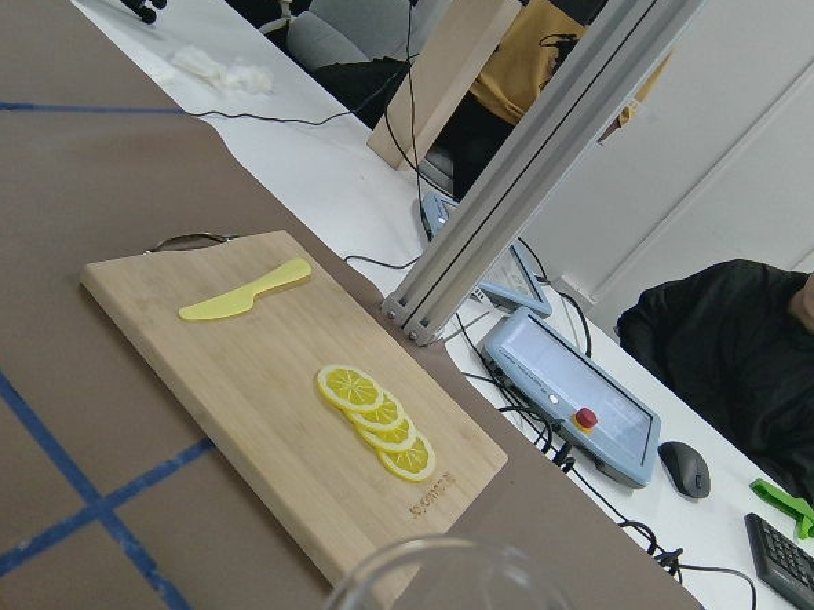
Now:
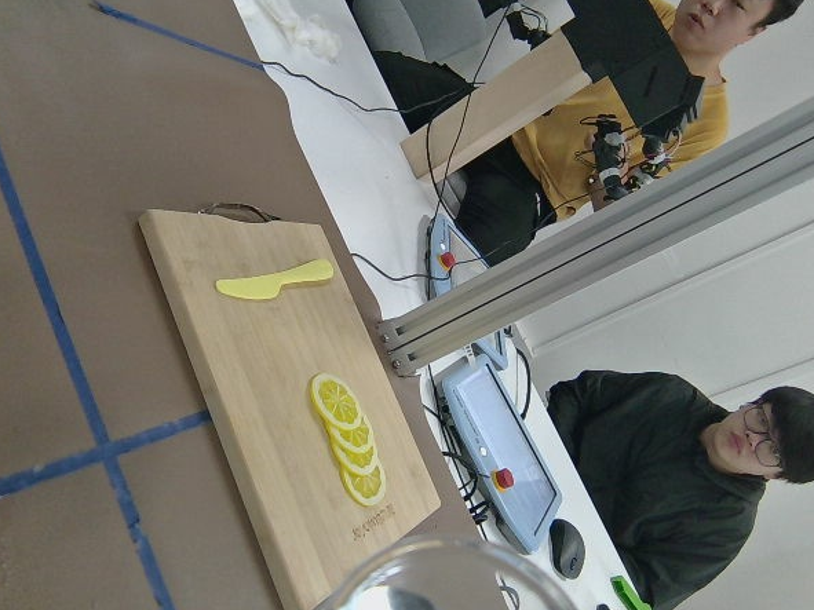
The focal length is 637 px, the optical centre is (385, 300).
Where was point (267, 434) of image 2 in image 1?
[279, 440]
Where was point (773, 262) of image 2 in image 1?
[794, 112]
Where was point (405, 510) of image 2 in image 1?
[467, 473]
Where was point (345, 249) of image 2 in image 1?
[325, 249]
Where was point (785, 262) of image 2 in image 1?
[807, 107]
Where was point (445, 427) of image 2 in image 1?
[505, 389]
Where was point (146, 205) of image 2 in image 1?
[84, 263]
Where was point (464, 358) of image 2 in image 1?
[504, 318]
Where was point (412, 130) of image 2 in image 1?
[372, 125]
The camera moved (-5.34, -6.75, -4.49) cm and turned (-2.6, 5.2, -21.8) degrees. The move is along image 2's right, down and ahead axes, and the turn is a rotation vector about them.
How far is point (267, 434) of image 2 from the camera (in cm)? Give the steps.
Match in image 1: (279, 440)
Lens distortion: small
Corrected for the turn = (279, 440) rotated by (2.6, -5.2, 21.8) degrees = (181, 353)
Shift in x = 181 - 267 = -86 px
Pixels from centre = 181 - 385 = -204 px
Depth = (focal length * move right - pixels from centre * move ahead) / shift = (637 * (-5.34) - (-204) * (-4.49)) / (-86) = (-3401.58 - 915.96) / (-86) = -4317.54 / (-86) = 50.2 cm
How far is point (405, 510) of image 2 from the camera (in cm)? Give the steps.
Match in image 1: (467, 473)
Lens distortion: small
Corrected for the turn = (467, 473) rotated by (2.6, -5.2, 21.8) degrees = (346, 449)
Shift in y = 449 - 510 = -61 px
Pixels from centre = 449 - 300 = 149 px
Depth = (focal length * move down - pixels from centre * move ahead) / shift = (637 * (-6.75) - 149 * (-4.49)) / (-61) = (-4299.75 - (-669.01)) / (-61) = -3630.74 / (-61) = 59.5 cm
